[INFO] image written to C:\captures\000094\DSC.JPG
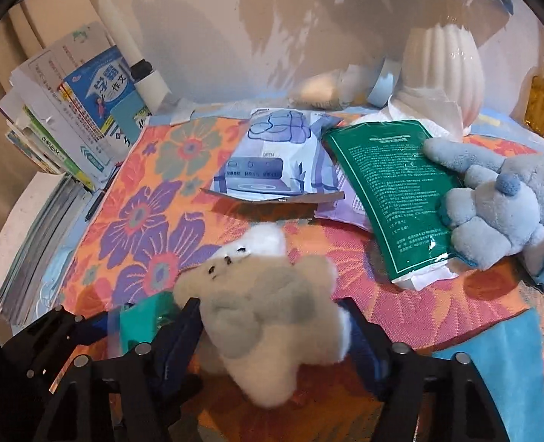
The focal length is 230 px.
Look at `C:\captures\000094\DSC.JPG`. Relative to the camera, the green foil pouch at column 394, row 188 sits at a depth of 0.13 metres.
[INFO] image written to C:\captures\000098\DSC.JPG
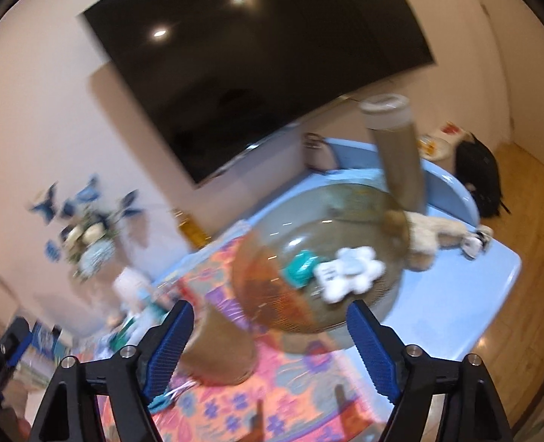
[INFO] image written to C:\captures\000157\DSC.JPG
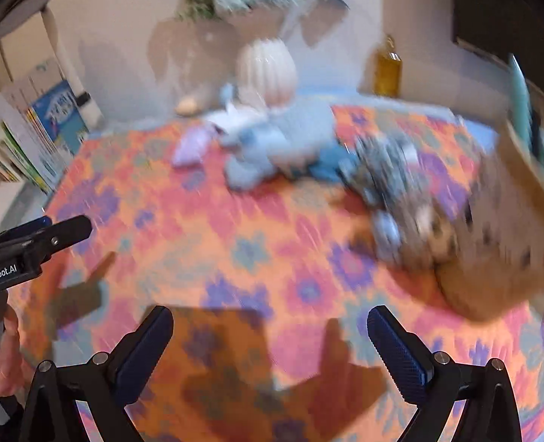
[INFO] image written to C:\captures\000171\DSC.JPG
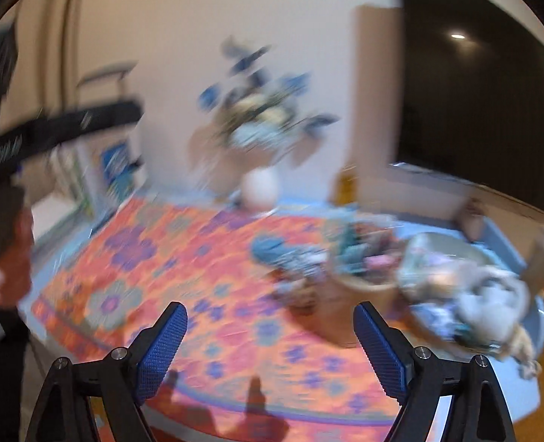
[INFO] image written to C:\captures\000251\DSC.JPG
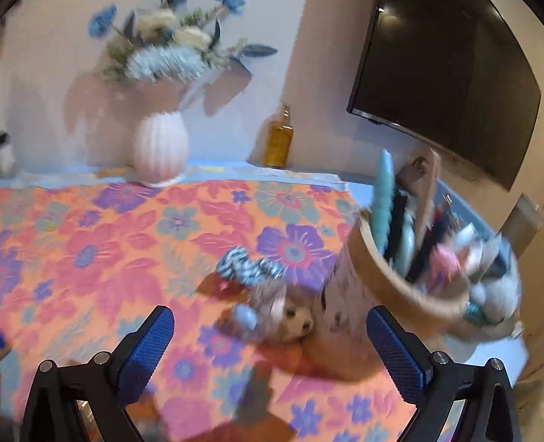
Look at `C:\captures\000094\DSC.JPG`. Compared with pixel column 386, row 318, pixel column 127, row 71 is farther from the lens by 0.20 metres.
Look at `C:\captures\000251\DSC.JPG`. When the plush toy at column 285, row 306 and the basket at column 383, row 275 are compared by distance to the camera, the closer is the basket.
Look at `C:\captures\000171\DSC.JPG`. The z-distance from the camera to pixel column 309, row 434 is 0.17 metres.
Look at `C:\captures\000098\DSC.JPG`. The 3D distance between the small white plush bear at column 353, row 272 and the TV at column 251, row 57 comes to 0.47 metres.
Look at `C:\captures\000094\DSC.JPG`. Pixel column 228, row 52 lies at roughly 0.29 metres from the camera.
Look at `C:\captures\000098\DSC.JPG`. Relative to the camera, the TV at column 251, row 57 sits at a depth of 0.41 metres.
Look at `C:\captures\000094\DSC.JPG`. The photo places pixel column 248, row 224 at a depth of 0.17 metres.
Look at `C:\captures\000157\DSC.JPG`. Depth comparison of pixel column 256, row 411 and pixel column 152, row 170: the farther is pixel column 152, row 170.
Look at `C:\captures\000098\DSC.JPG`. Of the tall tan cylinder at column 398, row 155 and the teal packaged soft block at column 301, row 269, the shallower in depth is the tall tan cylinder.
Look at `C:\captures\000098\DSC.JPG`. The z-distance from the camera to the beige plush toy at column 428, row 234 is 0.26 metres.
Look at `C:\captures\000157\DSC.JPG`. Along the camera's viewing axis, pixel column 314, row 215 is 0.20 metres out.
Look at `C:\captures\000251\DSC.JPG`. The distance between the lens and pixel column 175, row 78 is 0.24 metres.
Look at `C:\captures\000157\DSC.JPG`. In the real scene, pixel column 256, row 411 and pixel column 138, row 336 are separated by 0.09 metres, point to point.
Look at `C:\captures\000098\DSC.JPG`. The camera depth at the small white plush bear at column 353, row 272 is 0.29 metres.
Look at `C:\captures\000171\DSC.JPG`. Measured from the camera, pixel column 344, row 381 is 0.23 metres away.
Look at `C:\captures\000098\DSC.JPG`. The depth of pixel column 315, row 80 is 0.48 metres.
